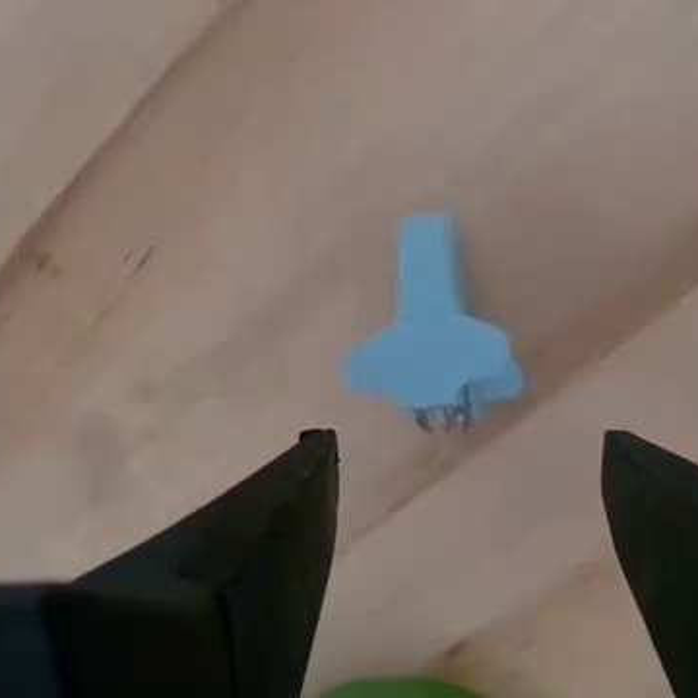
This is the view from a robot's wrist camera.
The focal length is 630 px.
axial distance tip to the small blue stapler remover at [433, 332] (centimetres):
3
